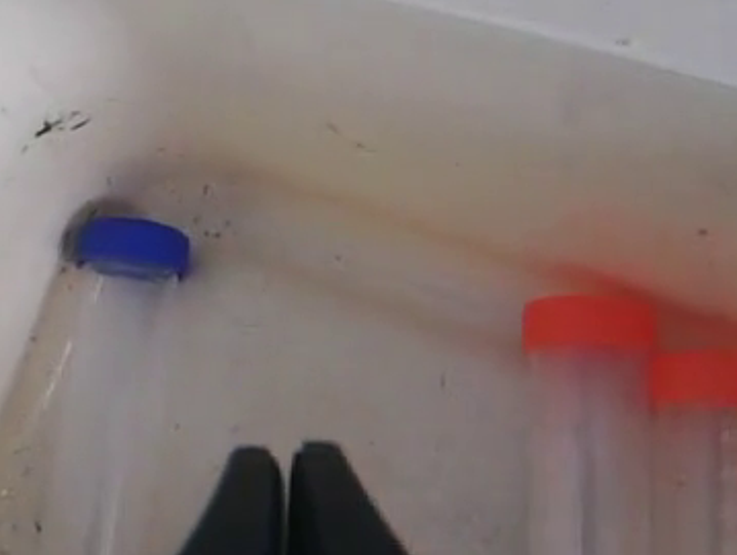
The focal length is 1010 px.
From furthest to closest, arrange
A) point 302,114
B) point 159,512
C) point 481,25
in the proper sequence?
point 159,512 → point 302,114 → point 481,25

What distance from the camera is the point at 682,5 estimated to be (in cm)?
31.2

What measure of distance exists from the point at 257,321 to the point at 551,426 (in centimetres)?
9.2

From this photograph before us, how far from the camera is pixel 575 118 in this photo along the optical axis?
0.188m

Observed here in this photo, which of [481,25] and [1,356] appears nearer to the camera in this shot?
[481,25]

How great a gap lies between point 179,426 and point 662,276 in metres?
0.147

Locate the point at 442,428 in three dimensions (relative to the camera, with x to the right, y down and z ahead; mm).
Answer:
(21, 43, 291)

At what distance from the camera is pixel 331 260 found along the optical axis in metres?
0.309

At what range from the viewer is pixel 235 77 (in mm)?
235

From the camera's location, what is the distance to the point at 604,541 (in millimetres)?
272

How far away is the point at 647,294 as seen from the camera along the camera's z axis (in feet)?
0.874

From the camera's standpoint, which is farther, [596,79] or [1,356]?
[1,356]

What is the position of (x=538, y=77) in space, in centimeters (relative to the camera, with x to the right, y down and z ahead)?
(3.0, -3.5, 18.0)

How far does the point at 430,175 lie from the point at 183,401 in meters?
0.115

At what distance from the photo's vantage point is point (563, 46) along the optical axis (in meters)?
0.170

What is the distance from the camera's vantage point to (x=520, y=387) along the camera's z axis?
0.289 m

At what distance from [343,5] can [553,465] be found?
149 millimetres

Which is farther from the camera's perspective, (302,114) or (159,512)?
(159,512)

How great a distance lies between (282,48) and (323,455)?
0.385 ft

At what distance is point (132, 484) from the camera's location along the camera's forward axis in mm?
306

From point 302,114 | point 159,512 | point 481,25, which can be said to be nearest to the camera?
point 481,25

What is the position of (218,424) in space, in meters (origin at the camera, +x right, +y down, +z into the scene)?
(-0.045, 0.044, 0.305)

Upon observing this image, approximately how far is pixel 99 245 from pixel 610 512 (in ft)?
0.533
